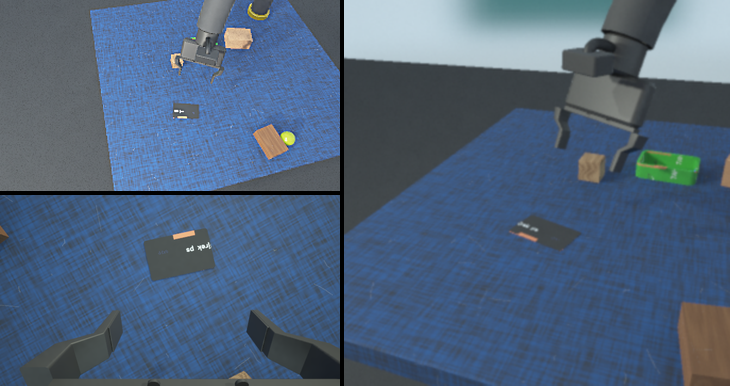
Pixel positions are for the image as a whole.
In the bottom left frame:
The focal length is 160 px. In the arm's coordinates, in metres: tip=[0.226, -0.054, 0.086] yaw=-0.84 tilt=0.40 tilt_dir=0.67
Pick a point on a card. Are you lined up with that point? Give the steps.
Card: at (179, 254)
Where the gripper would land: (177, 309)
Offset right in the image ~ 0.003 m
Offset up in the image ~ 0.074 m
Image right, in the arm's axes = (cos(yaw), sin(yaw)) = (cos(-0.84), sin(-0.84)) = (0.667, -0.745)
Image up, in the arm's axes = (-sin(yaw), cos(yaw)) = (0.745, 0.667)
Move = offset right * image right + offset up * image up = 0.003 * (0.667, -0.745) + 0.074 * (0.745, 0.667) = (0.057, 0.047) m
Goal = tip + move = (0.226, -0.054) + (0.057, 0.047) = (0.283, -0.007) m
Distance to move = sqrt(0.057**2 + 0.047**2) = 0.074 m
Lined up (within 0.02 m)? 0.074 >= 0.02, so no
